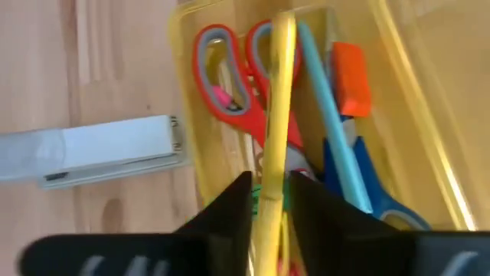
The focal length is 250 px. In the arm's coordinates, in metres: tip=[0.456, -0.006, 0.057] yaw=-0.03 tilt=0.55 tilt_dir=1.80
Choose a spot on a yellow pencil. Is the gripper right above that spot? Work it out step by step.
Yellow pencil: at (277, 115)
Going straight down, the gripper lands at: (273, 179)
Error right in the picture ≈ 0.002 m
Error up in the picture ≈ 0.025 m
Picture right, in the arm's axes = (cos(yaw), sin(yaw)) = (cos(-0.03), sin(-0.03)) = (1.000, -0.030)
Picture up, in the arm's axes = (-sin(yaw), cos(yaw)) = (0.030, 1.000)
Move = error right · picture right + error up · picture up = 0.002 · (1.000, -0.030) + 0.025 · (0.030, 1.000) = (0.003, 0.025) m
Goal = tip + move = (0.456, -0.006) + (0.003, 0.025) = (0.459, 0.019) m
Distance to move = √(0.003² + 0.025²) = 0.025 m
Lined up (within 0.02 m)? 0.025 ≥ 0.02, so no
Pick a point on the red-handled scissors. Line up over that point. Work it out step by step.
Red-handled scissors: at (233, 77)
Going straight down, the gripper lands at: (273, 179)
Error right in the picture ≈ -0.027 m
Error up in the picture ≈ 0.066 m
Picture right, in the arm's axes = (cos(yaw), sin(yaw)) = (cos(-0.03), sin(-0.03)) = (1.000, -0.030)
Picture up, in the arm's axes = (-sin(yaw), cos(yaw)) = (0.030, 1.000)
Move = error right · picture right + error up · picture up = -0.027 · (1.000, -0.030) + 0.066 · (0.030, 1.000) = (-0.025, 0.067) m
Goal = tip + move = (0.456, -0.006) + (-0.025, 0.067) = (0.431, 0.061) m
Distance to move = √((-0.025)² + 0.067²) = 0.072 m
Lined up to begin with (within 0.02 m)? 0.072 ≥ 0.02, so no
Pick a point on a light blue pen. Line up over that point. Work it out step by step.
Light blue pen: at (325, 100)
Going straight down, the gripper lands at: (273, 179)
Error right in the picture ≈ 0.028 m
Error up in the picture ≈ 0.044 m
Picture right, in the arm's axes = (cos(yaw), sin(yaw)) = (cos(-0.03), sin(-0.03)) = (1.000, -0.030)
Picture up, in the arm's axes = (-sin(yaw), cos(yaw)) = (0.030, 1.000)
Move = error right · picture right + error up · picture up = 0.028 · (1.000, -0.030) + 0.044 · (0.030, 1.000) = (0.029, 0.043) m
Goal = tip + move = (0.456, -0.006) + (0.029, 0.043) = (0.485, 0.037) m
Distance to move = √(0.029² + 0.043²) = 0.052 m
Lined up to begin with (within 0.02 m)? 0.052 ≥ 0.02, so no
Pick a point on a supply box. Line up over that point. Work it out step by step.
Supply box: at (413, 85)
Going straight down, the gripper lands at: (273, 179)
Error right in the picture ≈ 0.089 m
Error up in the picture ≈ 0.061 m
Picture right, in the arm's axes = (cos(yaw), sin(yaw)) = (cos(-0.03), sin(-0.03)) = (1.000, -0.030)
Picture up, in the arm's axes = (-sin(yaw), cos(yaw)) = (0.030, 1.000)
Move = error right · picture right + error up · picture up = 0.089 · (1.000, -0.030) + 0.061 · (0.030, 1.000) = (0.091, 0.058) m
Goal = tip + move = (0.456, -0.006) + (0.091, 0.058) = (0.547, 0.052) m
Distance to move = √(0.091² + 0.058²) = 0.108 m
Lined up to begin with (within 0.02 m)? 0.108 ≥ 0.02, so no
